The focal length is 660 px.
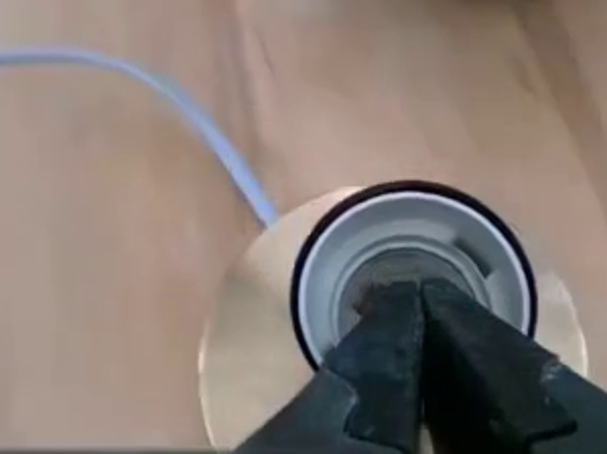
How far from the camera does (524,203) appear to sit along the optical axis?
18.9 centimetres

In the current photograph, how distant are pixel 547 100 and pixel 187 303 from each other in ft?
0.410

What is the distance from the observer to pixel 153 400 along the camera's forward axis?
177mm

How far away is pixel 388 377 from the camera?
0.072 metres

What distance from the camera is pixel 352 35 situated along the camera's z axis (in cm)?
21.6

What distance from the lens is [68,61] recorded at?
0.721 feet

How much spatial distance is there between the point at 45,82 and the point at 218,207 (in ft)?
0.242

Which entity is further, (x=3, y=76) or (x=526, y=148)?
(x=3, y=76)

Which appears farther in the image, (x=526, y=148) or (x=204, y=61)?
(x=204, y=61)

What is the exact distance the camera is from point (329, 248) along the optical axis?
4.51 inches

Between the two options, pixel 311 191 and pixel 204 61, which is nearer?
pixel 311 191

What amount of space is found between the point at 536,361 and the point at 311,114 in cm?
14.3

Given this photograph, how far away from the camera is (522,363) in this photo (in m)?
0.074

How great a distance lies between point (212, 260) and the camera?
0.190 m

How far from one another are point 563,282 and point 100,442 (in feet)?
0.426

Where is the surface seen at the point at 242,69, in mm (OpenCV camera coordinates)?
(-19, -51, 214)

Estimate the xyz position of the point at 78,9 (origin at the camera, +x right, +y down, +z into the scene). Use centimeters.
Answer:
(-7.6, -7.4, 22.8)

